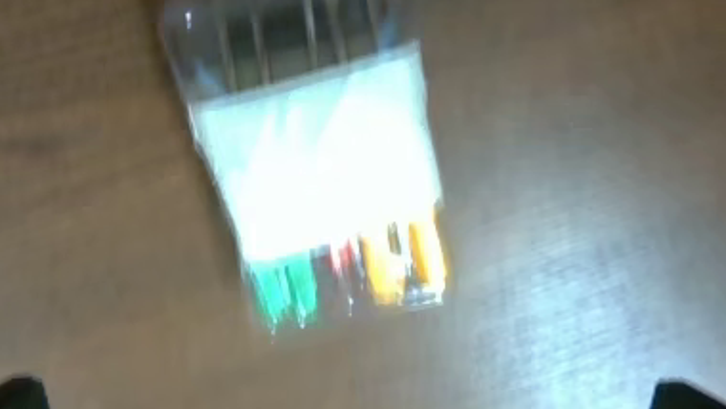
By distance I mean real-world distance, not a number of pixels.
spatial distance the point at x=182, y=362 to the point at x=415, y=262:
3.7in
distance camera to the point at x=182, y=362:
9.0in
more distant of the point at x=329, y=107 / the point at x=688, y=151:
The point at x=688, y=151
the point at x=415, y=262 camera range:
8.3in
